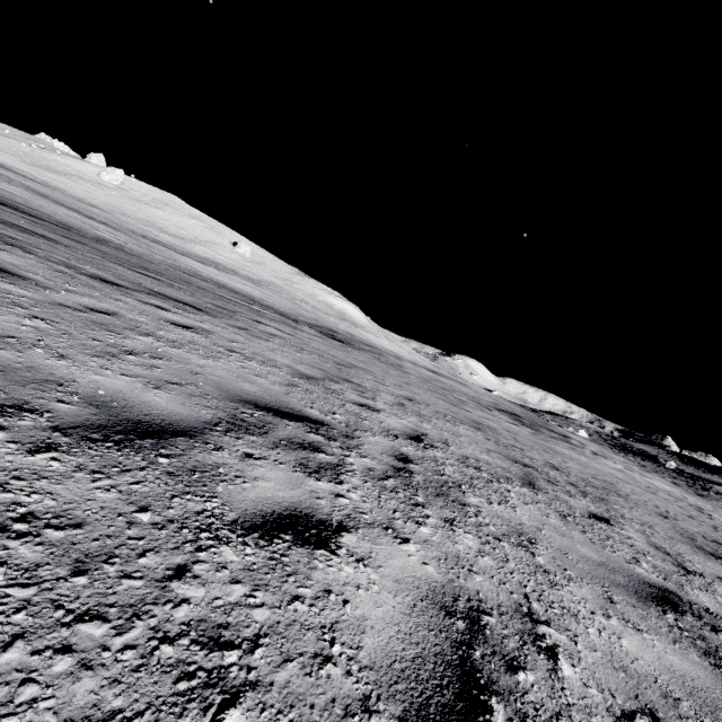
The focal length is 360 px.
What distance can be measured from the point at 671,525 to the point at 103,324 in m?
12.1

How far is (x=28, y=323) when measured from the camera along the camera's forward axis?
10.2 ft

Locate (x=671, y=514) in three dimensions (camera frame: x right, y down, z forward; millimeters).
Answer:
(9248, 4582, 10742)

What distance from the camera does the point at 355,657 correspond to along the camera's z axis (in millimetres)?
1386

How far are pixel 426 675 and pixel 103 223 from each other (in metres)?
34.2

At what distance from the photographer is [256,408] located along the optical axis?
11.8ft

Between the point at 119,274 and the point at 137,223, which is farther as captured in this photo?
the point at 137,223

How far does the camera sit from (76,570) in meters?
1.23

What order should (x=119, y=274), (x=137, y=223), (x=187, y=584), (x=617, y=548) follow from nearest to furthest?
(x=187, y=584), (x=617, y=548), (x=119, y=274), (x=137, y=223)

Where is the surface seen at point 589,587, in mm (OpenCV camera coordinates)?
(1896, 1877, 2996)

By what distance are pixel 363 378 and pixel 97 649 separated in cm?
860

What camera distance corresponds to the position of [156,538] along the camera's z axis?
1.51m

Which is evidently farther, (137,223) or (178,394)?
(137,223)

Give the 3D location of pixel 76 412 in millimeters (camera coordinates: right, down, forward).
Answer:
(-1688, 304, 2139)

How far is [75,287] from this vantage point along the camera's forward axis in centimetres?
513

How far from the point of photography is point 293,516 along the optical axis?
6.90 feet

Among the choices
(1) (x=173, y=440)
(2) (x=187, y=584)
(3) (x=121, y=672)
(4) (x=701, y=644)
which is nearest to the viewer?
(3) (x=121, y=672)

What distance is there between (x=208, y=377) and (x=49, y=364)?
144 cm

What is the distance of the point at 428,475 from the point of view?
3.97 m

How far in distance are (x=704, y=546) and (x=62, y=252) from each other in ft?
49.4

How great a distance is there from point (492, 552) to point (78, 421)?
9.77 ft

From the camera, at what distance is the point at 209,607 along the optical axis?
4.32 feet
